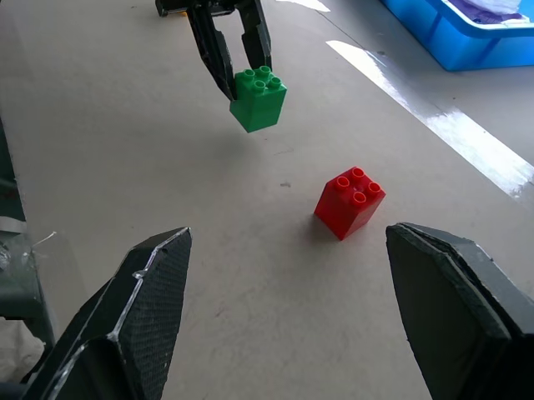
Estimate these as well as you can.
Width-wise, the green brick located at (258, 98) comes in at 3.5 centimeters.
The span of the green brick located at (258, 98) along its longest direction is 4.9 centimeters.
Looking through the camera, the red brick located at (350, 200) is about 20.8 centimeters away.
